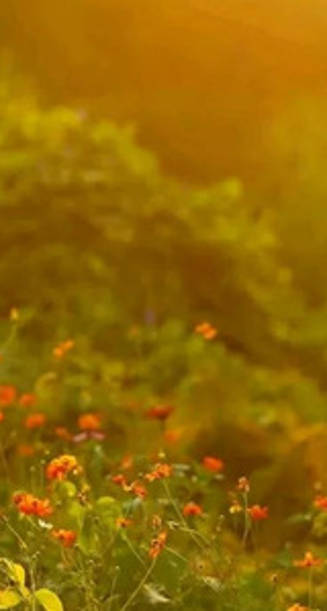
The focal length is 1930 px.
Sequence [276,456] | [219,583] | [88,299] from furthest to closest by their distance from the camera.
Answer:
[88,299] → [276,456] → [219,583]

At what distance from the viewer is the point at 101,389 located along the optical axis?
19.2 feet

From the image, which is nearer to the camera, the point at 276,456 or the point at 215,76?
the point at 276,456

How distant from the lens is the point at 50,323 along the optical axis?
22.8ft

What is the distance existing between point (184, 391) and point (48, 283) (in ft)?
3.66

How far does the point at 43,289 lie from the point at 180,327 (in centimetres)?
61

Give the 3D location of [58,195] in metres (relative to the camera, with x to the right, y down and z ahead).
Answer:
(-0.41, -0.43, 7.58)

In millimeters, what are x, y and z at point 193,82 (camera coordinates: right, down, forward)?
(207, -1564, 13487)

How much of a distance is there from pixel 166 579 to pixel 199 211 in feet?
12.3

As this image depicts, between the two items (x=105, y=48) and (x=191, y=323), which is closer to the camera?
(x=191, y=323)

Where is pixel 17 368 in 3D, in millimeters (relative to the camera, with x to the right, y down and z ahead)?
(-464, 200, 6161)

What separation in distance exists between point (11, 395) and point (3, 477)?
925 mm

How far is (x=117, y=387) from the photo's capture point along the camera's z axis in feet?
18.7

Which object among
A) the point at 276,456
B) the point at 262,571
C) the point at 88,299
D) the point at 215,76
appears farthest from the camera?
the point at 215,76

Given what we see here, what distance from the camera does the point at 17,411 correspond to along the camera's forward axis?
5.74m

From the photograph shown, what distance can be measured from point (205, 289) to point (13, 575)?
14.5 feet

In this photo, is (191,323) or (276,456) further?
(191,323)

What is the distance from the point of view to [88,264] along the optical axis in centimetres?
725

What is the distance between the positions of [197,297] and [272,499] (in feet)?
6.36

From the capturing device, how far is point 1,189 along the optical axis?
7.62m

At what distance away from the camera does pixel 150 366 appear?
256 inches

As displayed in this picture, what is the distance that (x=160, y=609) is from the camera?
3.94 metres

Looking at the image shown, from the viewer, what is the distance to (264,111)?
500 inches
